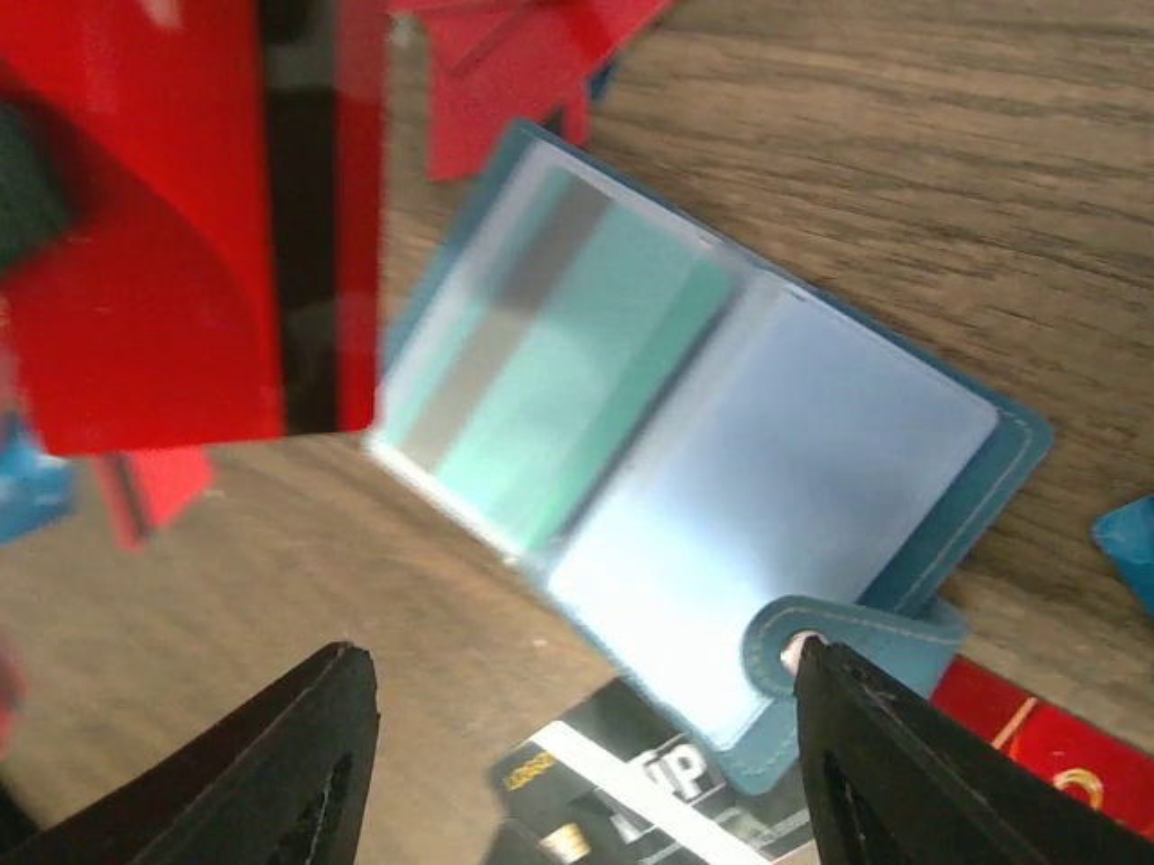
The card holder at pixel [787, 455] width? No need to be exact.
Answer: About 10 cm
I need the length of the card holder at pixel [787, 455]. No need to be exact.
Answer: About 17 cm
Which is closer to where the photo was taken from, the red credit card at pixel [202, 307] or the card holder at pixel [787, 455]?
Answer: The red credit card
